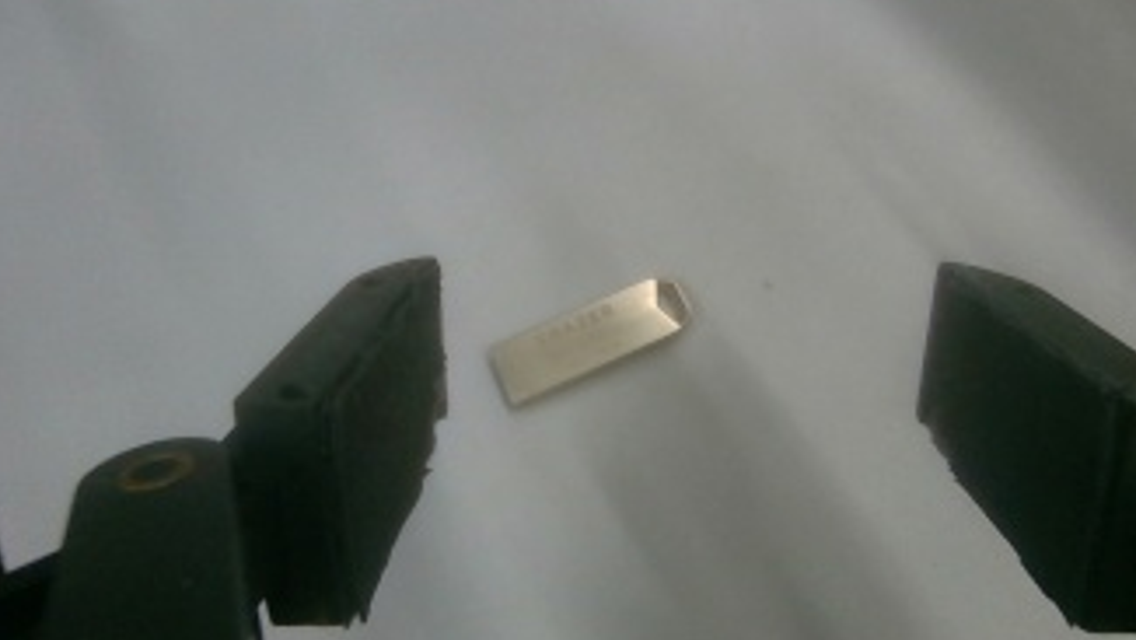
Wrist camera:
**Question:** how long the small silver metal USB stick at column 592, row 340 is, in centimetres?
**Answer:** 3.9

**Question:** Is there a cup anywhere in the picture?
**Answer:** No, there is no cup in view.

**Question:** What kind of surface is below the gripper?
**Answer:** A plain, whitish-grey surface

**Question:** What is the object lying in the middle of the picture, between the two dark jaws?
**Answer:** It is a small, flat metal USB stick with a pointed end.

